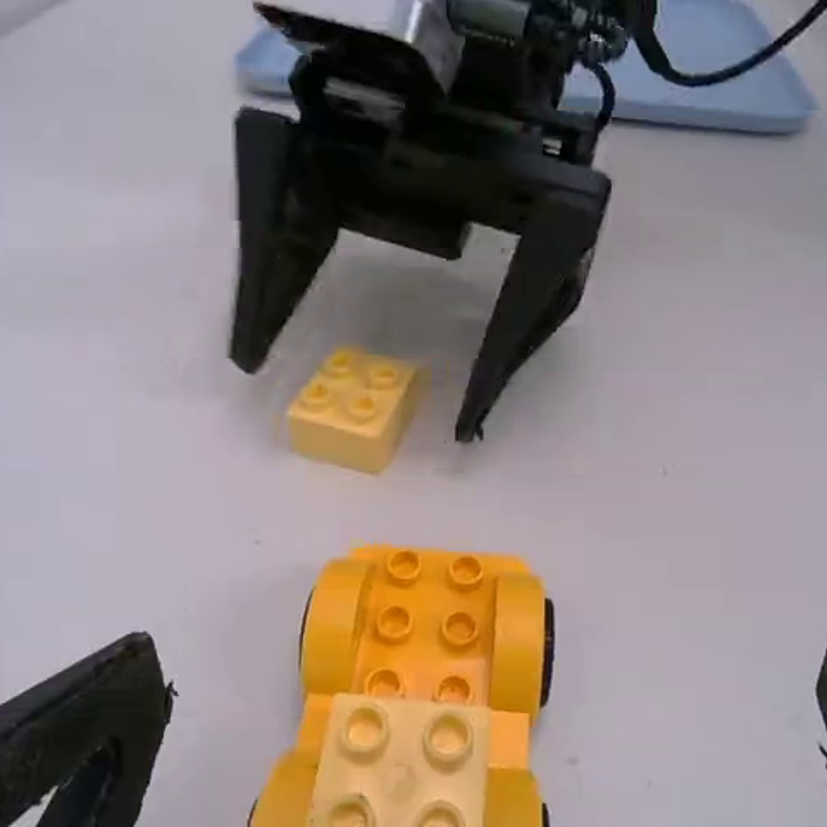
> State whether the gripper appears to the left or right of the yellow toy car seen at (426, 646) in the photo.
right
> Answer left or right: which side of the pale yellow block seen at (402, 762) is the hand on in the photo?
right
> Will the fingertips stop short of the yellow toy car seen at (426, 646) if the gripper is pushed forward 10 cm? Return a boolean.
false
